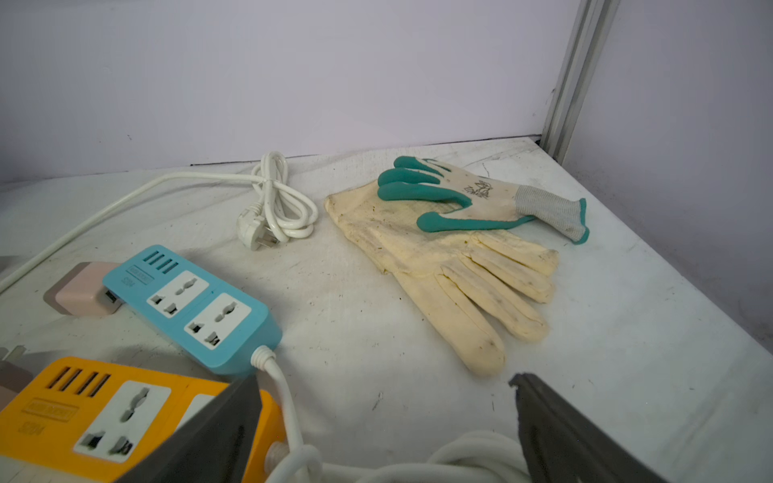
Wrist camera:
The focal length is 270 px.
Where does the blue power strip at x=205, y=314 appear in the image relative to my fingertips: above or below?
above
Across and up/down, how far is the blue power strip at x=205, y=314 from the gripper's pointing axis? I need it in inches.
5.2 in to the left; 1.9 in down
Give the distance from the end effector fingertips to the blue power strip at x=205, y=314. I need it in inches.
6.5 in
